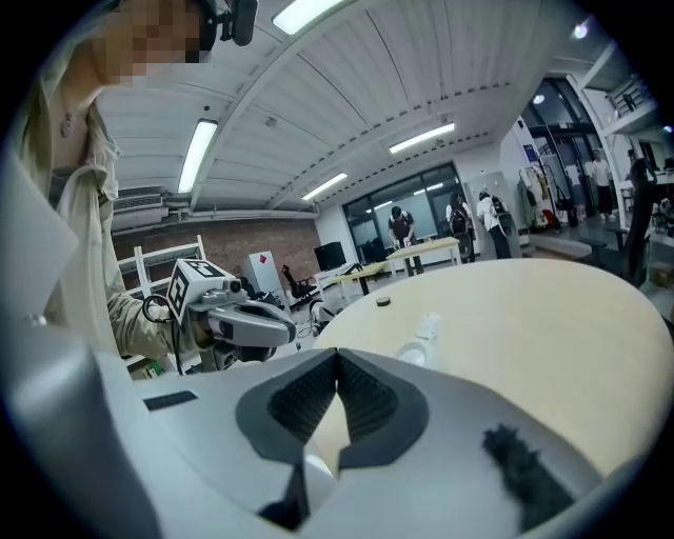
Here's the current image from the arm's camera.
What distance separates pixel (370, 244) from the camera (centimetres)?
483.4 centimetres
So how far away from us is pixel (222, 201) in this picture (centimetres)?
279.7 centimetres
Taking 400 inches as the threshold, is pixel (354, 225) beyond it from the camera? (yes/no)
no
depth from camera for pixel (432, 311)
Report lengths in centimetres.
43.7 centimetres
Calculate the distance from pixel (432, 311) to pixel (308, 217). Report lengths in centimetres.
485.6 centimetres
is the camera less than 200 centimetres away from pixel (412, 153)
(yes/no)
no
